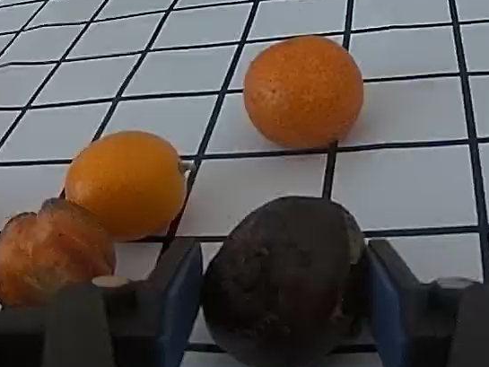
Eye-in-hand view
Operator: Would a depth camera at this viewpoint give the orange fruit at (x=306, y=83) a greater depth reading than the dark fruit at (x=286, y=291)?
(A) no
(B) yes
Robot: B
Operator: Does the dark fruit at (x=286, y=291) miss out on being the more distant of it and the orange fruit at (x=306, y=83) from the lens?
(A) yes
(B) no
Robot: A
